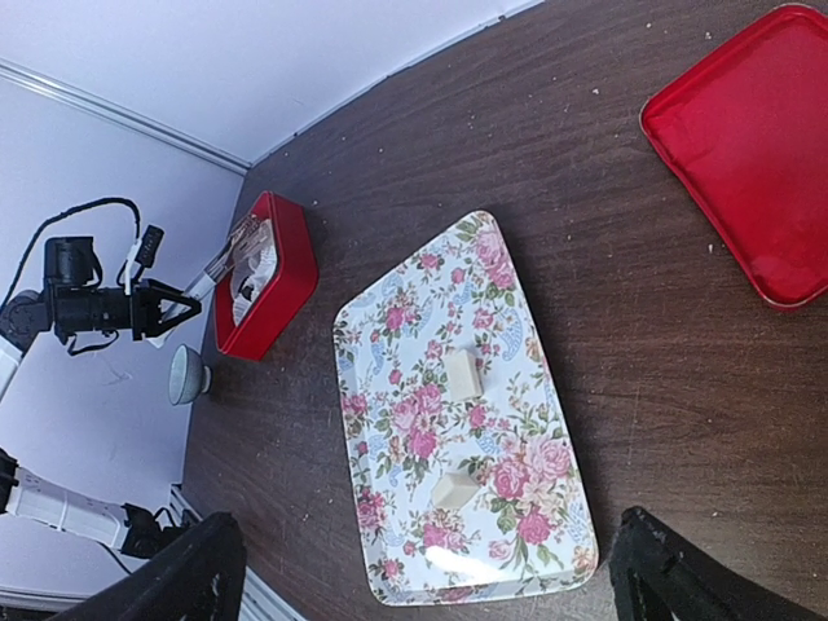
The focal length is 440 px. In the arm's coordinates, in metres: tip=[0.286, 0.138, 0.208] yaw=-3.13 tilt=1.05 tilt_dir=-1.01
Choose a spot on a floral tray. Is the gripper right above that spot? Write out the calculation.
Floral tray: pixel (522, 540)
Going straight down, the gripper lands at: (647, 493)
Error right in the image ≈ -0.090 m
Error up in the image ≈ -0.026 m
Image right, in the arm's axes = (cos(yaw), sin(yaw)) = (cos(-3.13), sin(-3.13)) = (-1.000, -0.012)
Image up, in the arm's axes = (-sin(yaw), cos(yaw)) = (0.012, -1.000)
Move = error right × image right + error up × image up = -0.090 × (-1.000, -0.012) + (-0.026) × (0.012, -1.000) = (0.090, 0.027) m
Goal = tip + move = (0.286, 0.138) + (0.090, 0.027) = (0.376, 0.165) m
Distance to move = √(0.090² + 0.027²) = 0.094 m
Lined up (within 0.02 m)? 0.094 ≥ 0.02, so no
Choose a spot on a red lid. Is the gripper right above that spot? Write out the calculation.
Red lid: pixel (738, 126)
Going straight down, the gripper lands at: (647, 493)
Error right in the image ≈ 0.124 m
Error up in the image ≈ 0.218 m
Image right, in the arm's axes = (cos(yaw), sin(yaw)) = (cos(-3.13), sin(-3.13)) = (-1.000, -0.012)
Image up, in the arm's axes = (-sin(yaw), cos(yaw)) = (0.012, -1.000)
Move = error right × image right + error up × image up = 0.124 × (-1.000, -0.012) + 0.218 × (0.012, -1.000) = (-0.121, -0.219) m
Goal = tip + move = (0.286, 0.138) + (-0.121, -0.219) = (0.165, -0.081) m
Distance to move = √((-0.121)² + (-0.219)²) = 0.250 m
Lined up (within 0.02 m)? 0.250 ≥ 0.02, so no
